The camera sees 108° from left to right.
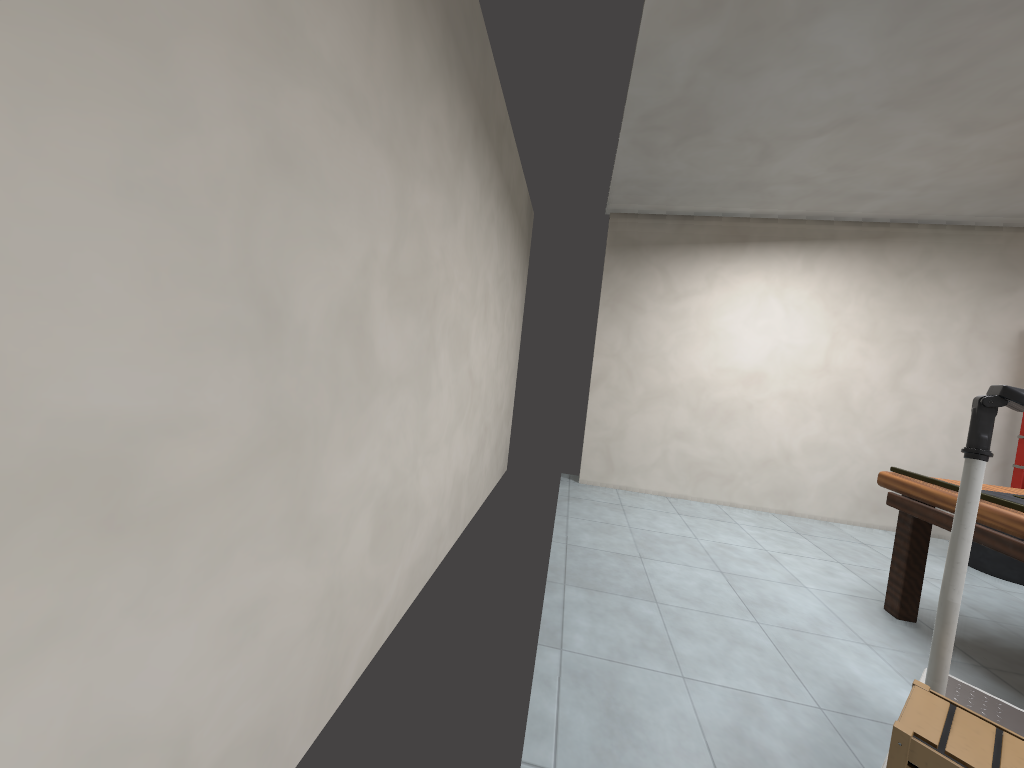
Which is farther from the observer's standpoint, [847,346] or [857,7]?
[847,346]

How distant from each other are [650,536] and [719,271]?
267.5 centimetres

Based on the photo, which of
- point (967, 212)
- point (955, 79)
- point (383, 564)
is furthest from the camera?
point (967, 212)

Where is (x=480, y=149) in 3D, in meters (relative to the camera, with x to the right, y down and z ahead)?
(-0.173, -1.289, 2.048)

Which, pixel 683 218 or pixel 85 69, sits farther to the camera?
pixel 683 218

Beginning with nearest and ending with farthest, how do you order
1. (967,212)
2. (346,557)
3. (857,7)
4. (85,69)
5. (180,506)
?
1. (85,69)
2. (180,506)
3. (346,557)
4. (857,7)
5. (967,212)

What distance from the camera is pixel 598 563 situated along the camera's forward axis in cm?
236.6

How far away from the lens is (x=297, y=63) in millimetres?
787

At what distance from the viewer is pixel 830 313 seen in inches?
141.63

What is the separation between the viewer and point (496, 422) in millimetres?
3366

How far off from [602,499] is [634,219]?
2868mm

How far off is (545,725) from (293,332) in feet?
4.796

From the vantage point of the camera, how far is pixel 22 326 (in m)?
0.441

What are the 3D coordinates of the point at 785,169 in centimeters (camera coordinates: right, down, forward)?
(208.9, -163.8, 284.5)

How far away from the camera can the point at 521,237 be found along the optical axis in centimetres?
355.6

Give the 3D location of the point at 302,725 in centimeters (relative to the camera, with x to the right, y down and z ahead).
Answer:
(-59.6, 97.1, 105.9)

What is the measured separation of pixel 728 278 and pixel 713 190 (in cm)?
89.6

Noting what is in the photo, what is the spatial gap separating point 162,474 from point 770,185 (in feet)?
13.411

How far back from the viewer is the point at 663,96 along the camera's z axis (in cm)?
224.7

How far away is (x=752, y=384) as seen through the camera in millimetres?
3731

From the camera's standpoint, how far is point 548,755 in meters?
1.155

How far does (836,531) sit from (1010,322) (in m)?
2.443
